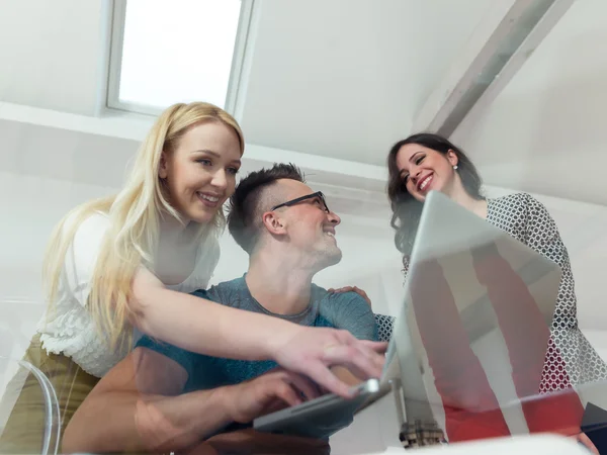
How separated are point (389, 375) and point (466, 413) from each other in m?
0.11

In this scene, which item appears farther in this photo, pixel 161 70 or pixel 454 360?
pixel 161 70

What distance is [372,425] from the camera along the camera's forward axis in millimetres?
488

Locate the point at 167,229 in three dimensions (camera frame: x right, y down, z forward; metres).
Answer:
(-0.14, 0.00, 0.58)

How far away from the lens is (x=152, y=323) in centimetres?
51

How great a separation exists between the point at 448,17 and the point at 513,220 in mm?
408

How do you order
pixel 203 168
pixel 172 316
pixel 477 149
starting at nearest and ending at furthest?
pixel 172 316
pixel 203 168
pixel 477 149

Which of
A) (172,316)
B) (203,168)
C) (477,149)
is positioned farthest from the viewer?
(477,149)

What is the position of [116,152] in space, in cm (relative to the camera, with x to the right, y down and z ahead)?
(-24, -10, 72)

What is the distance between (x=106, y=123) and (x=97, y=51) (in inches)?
5.4

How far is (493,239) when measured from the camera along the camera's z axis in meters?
0.53

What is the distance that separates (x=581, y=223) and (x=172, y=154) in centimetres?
53

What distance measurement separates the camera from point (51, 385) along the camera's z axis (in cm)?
59

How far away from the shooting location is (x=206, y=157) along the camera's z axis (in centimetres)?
61

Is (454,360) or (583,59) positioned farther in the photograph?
(583,59)

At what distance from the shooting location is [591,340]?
25.4 inches

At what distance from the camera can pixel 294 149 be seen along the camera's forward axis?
778 mm

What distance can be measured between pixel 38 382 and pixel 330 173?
42 centimetres

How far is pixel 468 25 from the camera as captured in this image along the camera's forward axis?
2.92 ft

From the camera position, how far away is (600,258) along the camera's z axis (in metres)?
0.74

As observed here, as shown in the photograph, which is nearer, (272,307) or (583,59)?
(272,307)

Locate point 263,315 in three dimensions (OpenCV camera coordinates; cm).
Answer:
(-4, 8, 50)

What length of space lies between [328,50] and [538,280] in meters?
0.56
